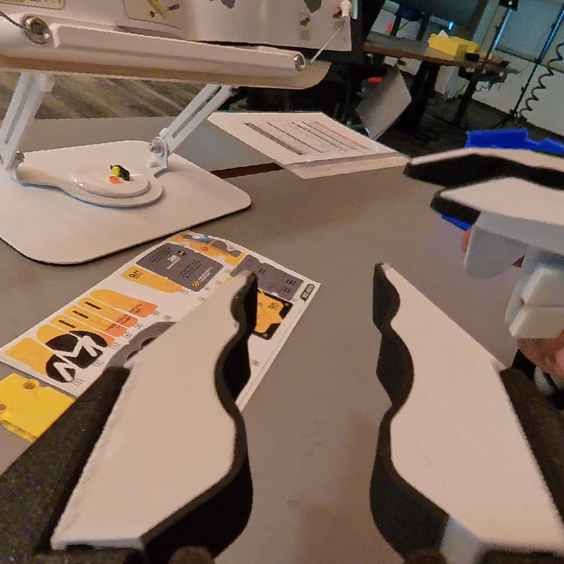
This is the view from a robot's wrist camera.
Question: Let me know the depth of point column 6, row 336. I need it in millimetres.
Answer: ~257 millimetres

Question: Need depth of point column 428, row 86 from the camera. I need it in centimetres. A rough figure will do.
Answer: ~420 centimetres

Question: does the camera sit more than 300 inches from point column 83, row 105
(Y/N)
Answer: N

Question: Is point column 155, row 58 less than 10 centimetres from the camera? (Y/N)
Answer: N

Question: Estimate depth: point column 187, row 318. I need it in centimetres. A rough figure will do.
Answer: ~11 centimetres

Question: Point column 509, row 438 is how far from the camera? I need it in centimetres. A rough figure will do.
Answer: ~7 centimetres

